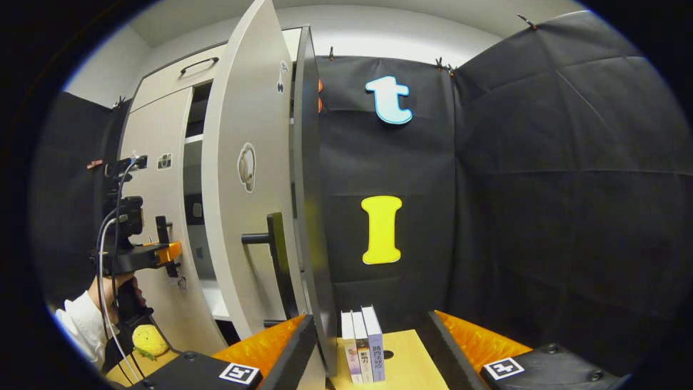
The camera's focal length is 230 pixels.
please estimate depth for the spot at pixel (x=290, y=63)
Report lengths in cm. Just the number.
35.6
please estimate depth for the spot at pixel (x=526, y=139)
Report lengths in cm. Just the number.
50.2
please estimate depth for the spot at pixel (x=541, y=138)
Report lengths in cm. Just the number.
44.4
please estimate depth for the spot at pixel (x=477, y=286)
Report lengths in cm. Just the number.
69.9
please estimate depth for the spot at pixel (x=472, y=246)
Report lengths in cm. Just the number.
75.5
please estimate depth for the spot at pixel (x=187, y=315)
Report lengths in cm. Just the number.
32.5
